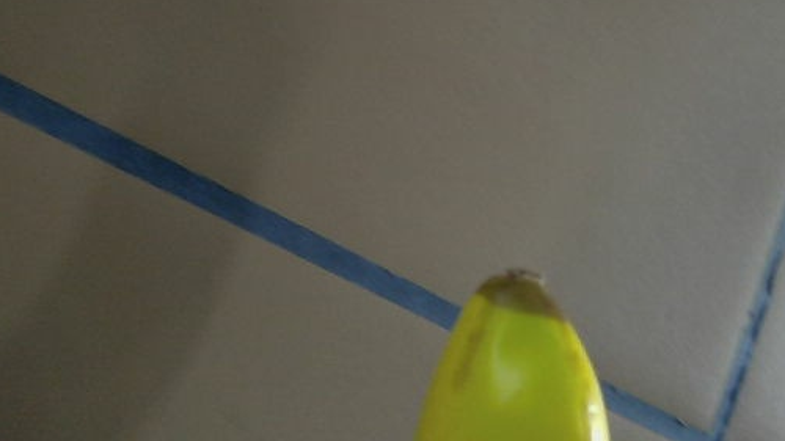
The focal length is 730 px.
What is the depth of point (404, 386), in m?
0.28
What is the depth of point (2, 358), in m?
0.22
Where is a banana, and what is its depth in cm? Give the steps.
Pixel: (512, 418)
Edges: (432, 382), (597, 382)
Apparent size = 597 − 432 = 165 px
Real size ≈ 3.1 cm
Depth = focal length × real size ÷ apparent size = 730 × 3.1 ÷ 165 = 13.7 cm
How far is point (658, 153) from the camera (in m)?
0.33
